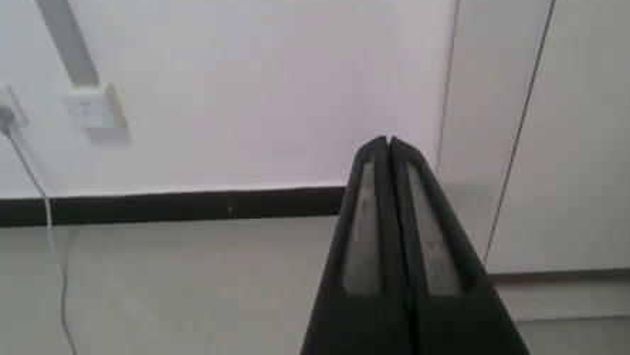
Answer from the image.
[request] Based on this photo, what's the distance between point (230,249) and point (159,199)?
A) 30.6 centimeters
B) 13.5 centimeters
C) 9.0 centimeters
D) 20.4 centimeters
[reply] B
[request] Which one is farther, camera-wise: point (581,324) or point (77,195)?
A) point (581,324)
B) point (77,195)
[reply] B
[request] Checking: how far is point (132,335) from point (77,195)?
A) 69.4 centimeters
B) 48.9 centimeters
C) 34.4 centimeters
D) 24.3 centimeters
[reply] D
